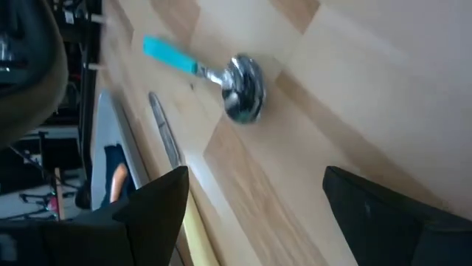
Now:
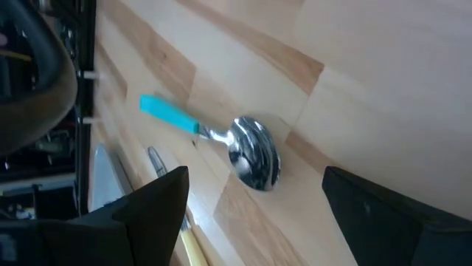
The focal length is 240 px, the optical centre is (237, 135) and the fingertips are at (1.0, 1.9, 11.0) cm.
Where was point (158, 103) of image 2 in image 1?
[161, 45]
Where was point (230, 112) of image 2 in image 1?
[228, 52]
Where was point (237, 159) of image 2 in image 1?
[228, 95]
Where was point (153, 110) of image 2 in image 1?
[155, 52]
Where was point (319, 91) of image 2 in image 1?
[314, 30]
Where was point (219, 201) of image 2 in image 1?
[209, 141]
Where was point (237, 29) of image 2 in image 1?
out of view
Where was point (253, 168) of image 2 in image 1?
[240, 101]
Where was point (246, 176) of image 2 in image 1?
[234, 108]
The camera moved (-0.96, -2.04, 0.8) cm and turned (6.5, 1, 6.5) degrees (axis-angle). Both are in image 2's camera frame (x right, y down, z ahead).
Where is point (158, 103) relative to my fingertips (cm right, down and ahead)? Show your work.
Match in image 1: (161, 45)
Lens distortion: small
Without the rotation = (161, 45) rotated by (-6.5, -1, -6.5) degrees = (151, 83)
Disparity in y = 83 − 103 = -20 px
Pixels from centre = 83 − 135 = -52 px
Depth = (focal length × move down − pixels from centre × move ahead) ÷ disparity = (240 × (-2.04) − (-52) × 0.8) ÷ (-20) = (-489.6 − (-41.6)) ÷ (-20) = -448 ÷ (-20) = 22.4 cm
Right of the camera = (x − centre x) × depth ÷ focal length = (158 − 237) × 22.4 ÷ 240 = -7.4 cm
Down from the camera = (y − centre y) × depth ÷ focal length = (103 − 135) × 22.4 ÷ 240 = -3.0 cm
Offset = (right, down, depth) − fingertips = (-7.4, -3.0, 22.4) − (1.0, 1.9, 11.0) = (-8.4, -4.9, 11.4) cm
Is that point where the fingertips would close? no
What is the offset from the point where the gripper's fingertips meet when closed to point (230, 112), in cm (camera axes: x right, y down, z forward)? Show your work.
Match in image 1: (228, 52)
Lens distortion: small
Without the rotation = (228, 52) rotated by (-6.5, -1, -6.5) degrees = (217, 83)
Disparity in y = 83 − 112 = -29 px
Pixels from centre = 83 − 135 = -52 px
Depth = (focal length × move down − pixels from centre × move ahead) ÷ disparity = (240 × (-2.04) − (-52) × 0.8) ÷ (-29) = (-489.6 − (-41.6)) ÷ (-29) = -448 ÷ (-29) = 15.4 cm
Right of the camera = (x − centre x) × depth ÷ focal length = (230 − 237) × 15.4 ÷ 240 = -0.4 cm
Down from the camera = (y − centre y) × depth ÷ focal length = (112 − 135) × 15.4 ÷ 240 = -1.5 cm
Offset = (right, down, depth) − fingertips = (-0.4, -1.5, 15.4) − (1.0, 1.9, 11.0) = (-1.4, -3.4, 4.4) cm
Is that point where the fingertips would close? no
